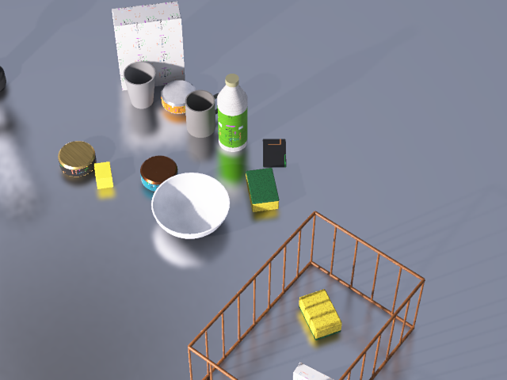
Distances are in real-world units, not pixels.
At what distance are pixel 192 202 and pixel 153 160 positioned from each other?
0.447 feet

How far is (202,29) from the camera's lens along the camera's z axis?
9.674 ft

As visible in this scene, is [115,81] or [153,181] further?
[115,81]

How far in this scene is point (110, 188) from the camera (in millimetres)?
2639

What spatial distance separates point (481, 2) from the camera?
3.012m

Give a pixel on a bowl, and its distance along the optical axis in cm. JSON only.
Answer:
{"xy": [190, 205], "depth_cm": 260.5}

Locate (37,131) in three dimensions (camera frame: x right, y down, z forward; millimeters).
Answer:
(-511, -140, 2742)

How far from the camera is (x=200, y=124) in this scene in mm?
2693

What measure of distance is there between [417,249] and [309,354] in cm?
35.8

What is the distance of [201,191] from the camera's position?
2607 millimetres

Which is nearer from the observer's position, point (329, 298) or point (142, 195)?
point (329, 298)

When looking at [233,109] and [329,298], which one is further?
[233,109]

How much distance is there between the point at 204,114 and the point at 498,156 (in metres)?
0.691

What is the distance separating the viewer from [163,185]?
2575 mm

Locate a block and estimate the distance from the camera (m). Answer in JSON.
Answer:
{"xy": [103, 175], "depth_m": 2.616}

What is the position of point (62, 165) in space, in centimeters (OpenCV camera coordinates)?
(-43.6, -5.7, 263.9)

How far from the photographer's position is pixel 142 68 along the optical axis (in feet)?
9.052

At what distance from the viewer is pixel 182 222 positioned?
8.455 ft

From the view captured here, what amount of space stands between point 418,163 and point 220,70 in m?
0.548
